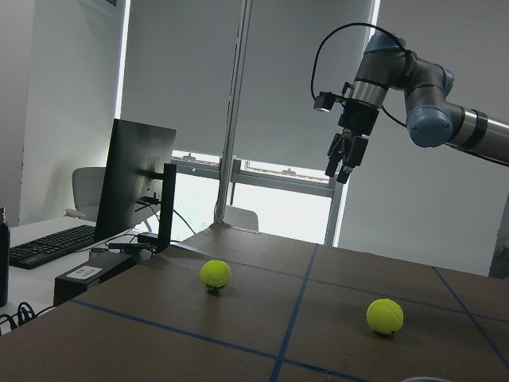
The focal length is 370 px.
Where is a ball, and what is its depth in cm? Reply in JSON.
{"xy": [384, 314], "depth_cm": 70.5}
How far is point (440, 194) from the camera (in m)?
2.330
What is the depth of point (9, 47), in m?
1.942
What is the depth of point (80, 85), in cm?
235.0
